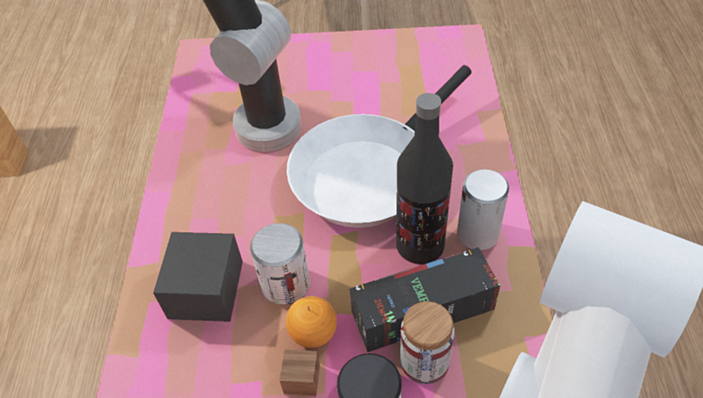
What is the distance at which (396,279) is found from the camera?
35.75 inches

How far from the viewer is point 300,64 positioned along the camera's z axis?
4.322ft

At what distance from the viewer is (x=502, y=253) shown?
1.008m

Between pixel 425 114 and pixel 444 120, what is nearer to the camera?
pixel 425 114

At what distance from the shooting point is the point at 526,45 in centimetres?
244.4

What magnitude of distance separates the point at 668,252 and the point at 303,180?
25.93 inches

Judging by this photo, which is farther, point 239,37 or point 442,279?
point 239,37

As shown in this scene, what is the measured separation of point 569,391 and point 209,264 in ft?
1.769

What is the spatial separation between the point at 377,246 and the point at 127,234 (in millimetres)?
1187

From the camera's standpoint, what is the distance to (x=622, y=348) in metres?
0.559

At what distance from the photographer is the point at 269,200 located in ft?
3.599

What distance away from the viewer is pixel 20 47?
258.3 cm

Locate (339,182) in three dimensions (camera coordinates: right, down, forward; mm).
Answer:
(-20, -29, 1110)

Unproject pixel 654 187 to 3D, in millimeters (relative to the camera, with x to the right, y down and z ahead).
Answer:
(922, -34, 1987)

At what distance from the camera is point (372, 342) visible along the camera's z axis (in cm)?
89.6

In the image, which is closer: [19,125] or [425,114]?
[425,114]

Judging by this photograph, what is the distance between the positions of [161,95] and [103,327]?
93.0cm
